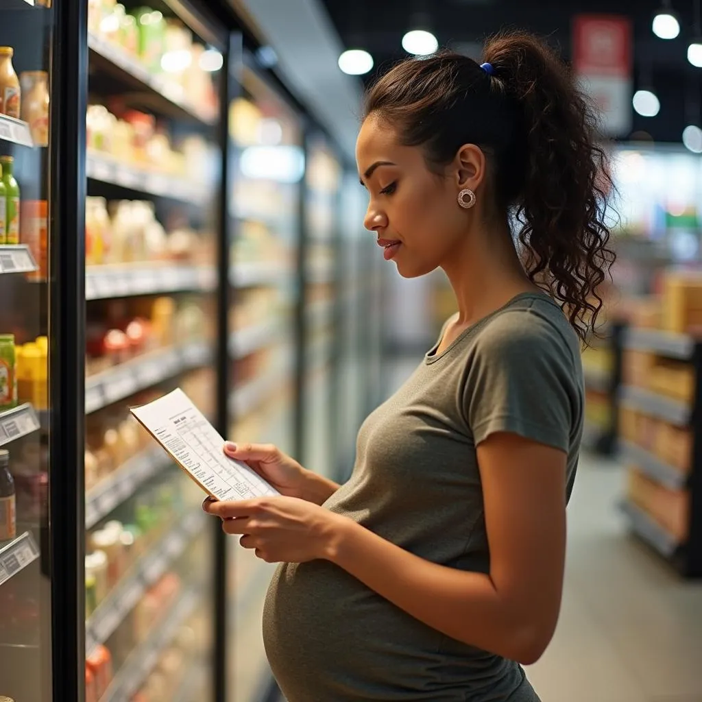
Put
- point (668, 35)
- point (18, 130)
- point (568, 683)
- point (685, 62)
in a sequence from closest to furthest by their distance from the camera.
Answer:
point (18, 130)
point (568, 683)
point (668, 35)
point (685, 62)

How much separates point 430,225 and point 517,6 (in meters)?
9.78

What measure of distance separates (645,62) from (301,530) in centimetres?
1171

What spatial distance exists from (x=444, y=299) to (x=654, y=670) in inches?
569

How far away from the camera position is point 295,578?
1381 millimetres

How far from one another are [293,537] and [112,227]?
163 centimetres

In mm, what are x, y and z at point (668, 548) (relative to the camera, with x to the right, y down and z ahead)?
(1820, 1131, 4938)

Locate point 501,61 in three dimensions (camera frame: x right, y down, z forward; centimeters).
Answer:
(24, -47, 139)

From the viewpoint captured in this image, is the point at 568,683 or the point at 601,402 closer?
the point at 568,683

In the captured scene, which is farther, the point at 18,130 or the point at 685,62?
the point at 685,62

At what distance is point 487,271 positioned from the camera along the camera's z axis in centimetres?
134

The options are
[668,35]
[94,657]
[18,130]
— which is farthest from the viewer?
[668,35]

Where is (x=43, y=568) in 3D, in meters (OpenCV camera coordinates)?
(-0.58, 0.41, 1.62)

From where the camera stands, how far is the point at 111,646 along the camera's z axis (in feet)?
8.67

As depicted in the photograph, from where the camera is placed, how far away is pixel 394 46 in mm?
11375

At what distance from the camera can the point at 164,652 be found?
289 centimetres

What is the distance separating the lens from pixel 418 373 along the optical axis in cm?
141

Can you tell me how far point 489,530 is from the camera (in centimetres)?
115

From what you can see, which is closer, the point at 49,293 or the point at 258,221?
the point at 49,293

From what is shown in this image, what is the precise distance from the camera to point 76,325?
159 centimetres

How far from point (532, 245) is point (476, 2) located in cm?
957

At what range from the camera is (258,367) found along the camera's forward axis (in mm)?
4559

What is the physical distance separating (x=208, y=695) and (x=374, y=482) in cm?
193
